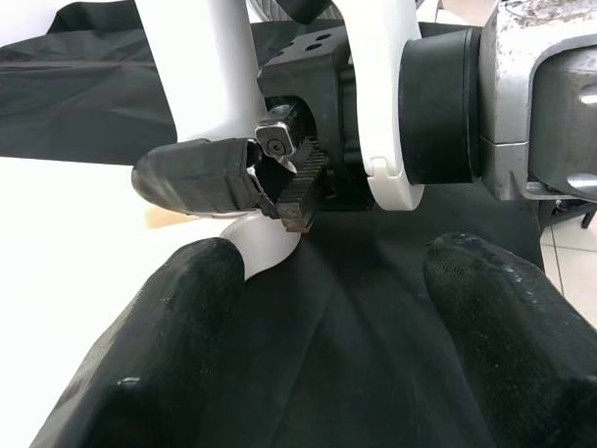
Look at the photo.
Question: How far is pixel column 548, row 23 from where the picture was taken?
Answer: 0.090 m

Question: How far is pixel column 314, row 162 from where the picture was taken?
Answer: 0.130 m

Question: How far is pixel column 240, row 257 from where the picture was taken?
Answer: 0.104 m

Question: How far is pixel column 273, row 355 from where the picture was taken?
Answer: 0.164 m

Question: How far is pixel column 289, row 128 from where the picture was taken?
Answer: 0.119 m

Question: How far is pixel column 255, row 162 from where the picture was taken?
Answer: 0.132 m

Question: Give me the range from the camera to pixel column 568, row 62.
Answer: 0.091 m

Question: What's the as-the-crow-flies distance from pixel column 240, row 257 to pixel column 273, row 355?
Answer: 0.076 m

